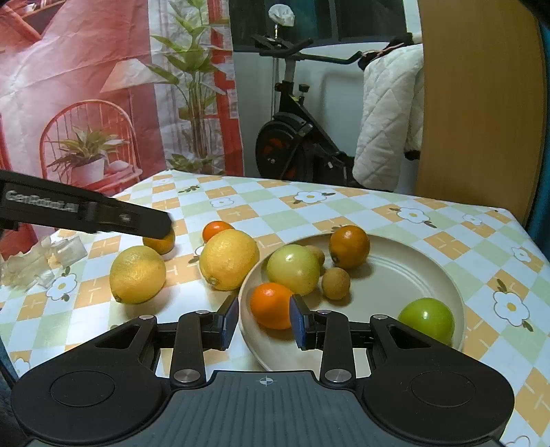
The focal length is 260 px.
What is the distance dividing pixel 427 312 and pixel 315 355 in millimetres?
89

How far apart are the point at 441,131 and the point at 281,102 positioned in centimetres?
97.1

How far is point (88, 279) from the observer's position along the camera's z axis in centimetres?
28.3

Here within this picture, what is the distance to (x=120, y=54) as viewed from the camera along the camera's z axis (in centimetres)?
68.1

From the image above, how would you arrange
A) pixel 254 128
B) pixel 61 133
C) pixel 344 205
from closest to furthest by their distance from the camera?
pixel 344 205, pixel 61 133, pixel 254 128

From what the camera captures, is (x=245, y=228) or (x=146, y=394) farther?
(x=245, y=228)

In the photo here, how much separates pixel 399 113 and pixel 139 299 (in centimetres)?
78.4

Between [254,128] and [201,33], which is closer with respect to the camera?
[201,33]

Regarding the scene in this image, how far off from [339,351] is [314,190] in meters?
0.433

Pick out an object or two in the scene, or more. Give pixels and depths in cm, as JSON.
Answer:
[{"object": "tabletop", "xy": [275, 213], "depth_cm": 40.0}, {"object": "orange", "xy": [272, 306], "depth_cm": 18.8}, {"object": "plate", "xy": [395, 275], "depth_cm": 23.9}]

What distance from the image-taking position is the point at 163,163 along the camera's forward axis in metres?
1.015

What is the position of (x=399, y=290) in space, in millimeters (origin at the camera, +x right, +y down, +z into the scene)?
(130, 48, 223)

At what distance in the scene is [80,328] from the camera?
21.2cm

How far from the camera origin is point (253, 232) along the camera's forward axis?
35.6 centimetres

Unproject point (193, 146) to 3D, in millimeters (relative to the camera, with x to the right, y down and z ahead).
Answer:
(-321, -423, 1071)

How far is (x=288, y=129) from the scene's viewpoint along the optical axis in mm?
1227

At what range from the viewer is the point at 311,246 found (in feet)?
0.879

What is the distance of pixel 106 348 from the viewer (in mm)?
62
